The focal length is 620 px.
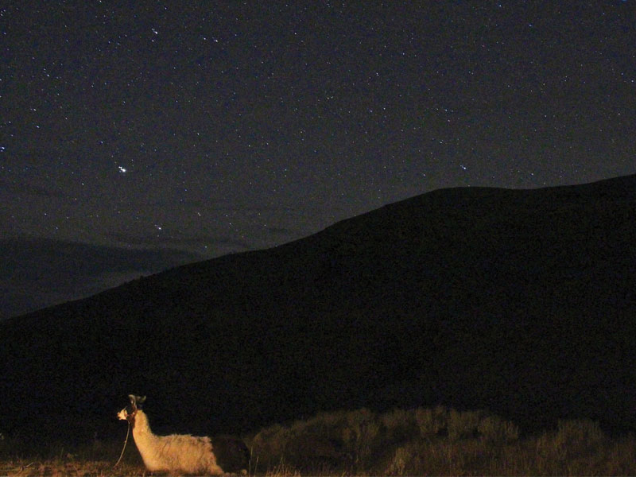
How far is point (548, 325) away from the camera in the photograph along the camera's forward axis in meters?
27.3

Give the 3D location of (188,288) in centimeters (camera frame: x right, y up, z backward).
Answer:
(-871, -340, -4200)

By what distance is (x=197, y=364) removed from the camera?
29.8 m

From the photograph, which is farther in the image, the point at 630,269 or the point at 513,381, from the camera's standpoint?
the point at 630,269

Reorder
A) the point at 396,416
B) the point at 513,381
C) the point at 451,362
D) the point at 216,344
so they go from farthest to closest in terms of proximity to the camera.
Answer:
the point at 216,344 > the point at 451,362 > the point at 513,381 > the point at 396,416

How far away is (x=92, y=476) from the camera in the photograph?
7527 millimetres

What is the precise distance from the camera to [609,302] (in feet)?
95.7

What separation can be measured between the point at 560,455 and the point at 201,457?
503cm

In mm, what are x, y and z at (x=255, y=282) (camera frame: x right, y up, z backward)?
(-4210, -2977, -42031)

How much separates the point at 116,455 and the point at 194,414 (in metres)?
14.9

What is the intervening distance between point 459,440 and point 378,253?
32.7 m

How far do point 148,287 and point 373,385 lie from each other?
22.4m

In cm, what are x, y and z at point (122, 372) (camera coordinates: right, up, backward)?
(-939, -642, -2984)

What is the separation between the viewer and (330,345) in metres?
30.2

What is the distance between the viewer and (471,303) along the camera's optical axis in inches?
1256

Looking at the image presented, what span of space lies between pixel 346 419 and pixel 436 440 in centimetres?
377

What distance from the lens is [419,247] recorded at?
42562 millimetres

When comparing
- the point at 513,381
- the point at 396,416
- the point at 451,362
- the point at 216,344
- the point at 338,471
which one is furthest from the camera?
the point at 216,344

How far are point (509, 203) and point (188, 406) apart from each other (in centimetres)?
3499

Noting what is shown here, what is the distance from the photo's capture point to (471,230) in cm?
4375

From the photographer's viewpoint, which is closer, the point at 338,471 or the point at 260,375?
the point at 338,471

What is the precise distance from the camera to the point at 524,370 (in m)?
22.6

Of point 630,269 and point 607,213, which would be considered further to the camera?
point 607,213
